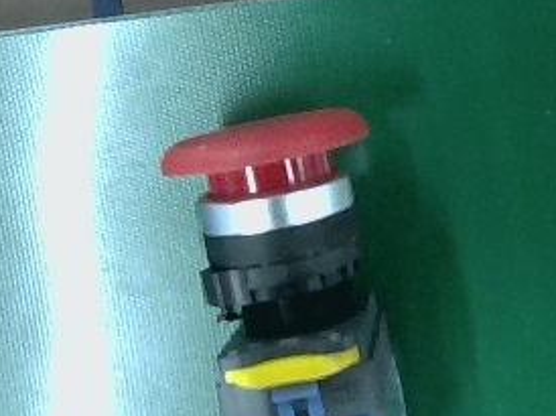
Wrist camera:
### How far is the surface at 67,37 from me, looking through this camera?
Options: 16.5 in | 8.0 in
8.0 in

### Please report the distance between the lens and the surface at 400,57.
Options: 4.1 in | 7.6 in
7.6 in

### What's the z-distance of the surface at 254,128 from the camera?
Options: 3.4 in | 7.1 in
7.1 in

### How far is the surface at 400,57 away from the surface at 299,279?
Options: 1.0 in | 2.0 in | 3.9 in | 7.6 in
2.0 in

### Estimate how far the surface at 149,350 lies from the surface at 236,29 in the physical scene.
Options: 1.3 in | 2.8 in
2.8 in

### The surface at 299,279 — depth?
Options: 7.0 in | 4.8 in
7.0 in

### Report the depth value at the surface at 149,350.
Options: 8.2 in | 12.6 in
8.2 in

### The surface at 510,293 is how far from the camera?
Options: 7.6 in | 4.5 in
7.6 in

